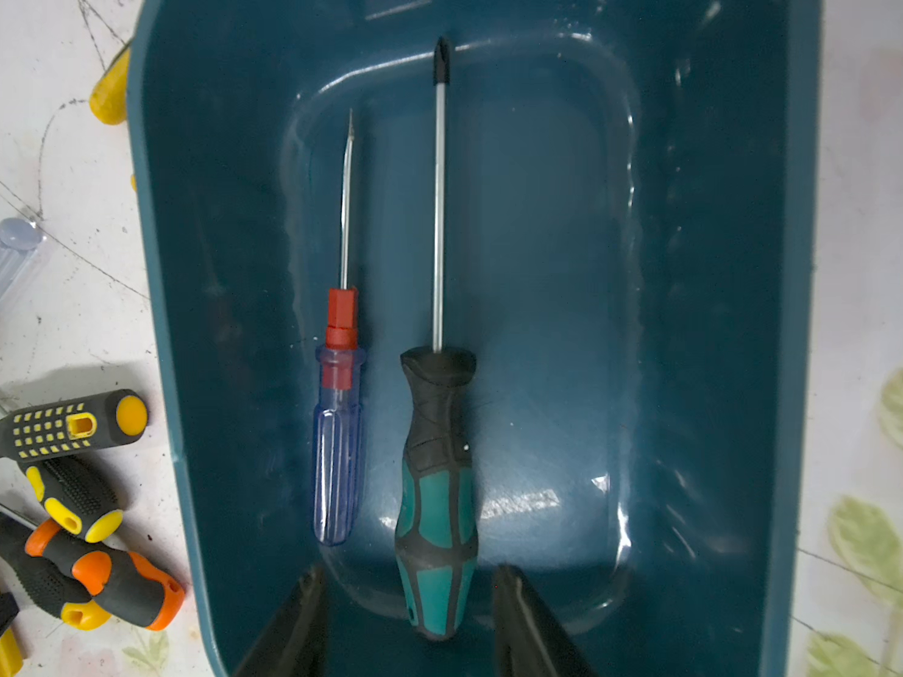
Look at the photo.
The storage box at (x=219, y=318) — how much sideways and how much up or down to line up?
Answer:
6.7 centimetres left and 3.6 centimetres up
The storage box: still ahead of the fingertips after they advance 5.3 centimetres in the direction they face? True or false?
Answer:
true
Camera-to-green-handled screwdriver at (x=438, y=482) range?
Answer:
15.2 centimetres
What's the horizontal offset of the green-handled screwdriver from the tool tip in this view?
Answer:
1.1 centimetres right
